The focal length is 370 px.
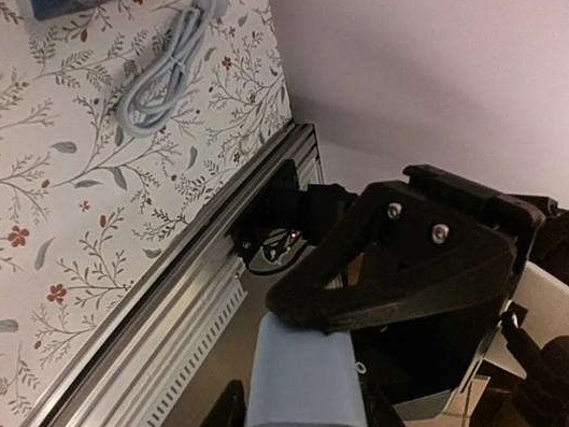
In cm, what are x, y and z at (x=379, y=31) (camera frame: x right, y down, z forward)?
(15.0, -29.1, 52.5)

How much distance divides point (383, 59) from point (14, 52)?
52.0 cm

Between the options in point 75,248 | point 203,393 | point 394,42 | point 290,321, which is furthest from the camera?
point 394,42

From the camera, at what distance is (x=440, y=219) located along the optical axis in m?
0.120

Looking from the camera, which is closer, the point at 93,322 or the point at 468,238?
the point at 468,238

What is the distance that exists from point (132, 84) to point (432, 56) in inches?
17.73

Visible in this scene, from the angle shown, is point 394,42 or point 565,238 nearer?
point 565,238

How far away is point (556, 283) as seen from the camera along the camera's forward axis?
0.117 metres

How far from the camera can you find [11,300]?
9.14 inches

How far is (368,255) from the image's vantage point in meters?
0.162

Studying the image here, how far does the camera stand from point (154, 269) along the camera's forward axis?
381 millimetres

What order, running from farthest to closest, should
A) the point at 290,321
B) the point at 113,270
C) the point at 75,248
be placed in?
the point at 113,270 → the point at 75,248 → the point at 290,321

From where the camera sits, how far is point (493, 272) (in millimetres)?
104

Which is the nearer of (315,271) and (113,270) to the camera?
(315,271)

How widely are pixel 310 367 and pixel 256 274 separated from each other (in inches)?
19.64

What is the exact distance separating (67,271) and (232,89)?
31.2 cm

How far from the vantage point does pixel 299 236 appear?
668 mm

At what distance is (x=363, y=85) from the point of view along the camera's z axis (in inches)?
23.54

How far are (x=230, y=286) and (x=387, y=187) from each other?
408 mm

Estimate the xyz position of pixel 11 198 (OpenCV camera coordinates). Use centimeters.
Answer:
(-21.0, -1.1, 22.9)

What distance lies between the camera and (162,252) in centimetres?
39.0

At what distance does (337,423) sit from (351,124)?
0.640 m

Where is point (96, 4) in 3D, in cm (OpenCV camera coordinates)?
(-15.5, -16.8, 23.8)
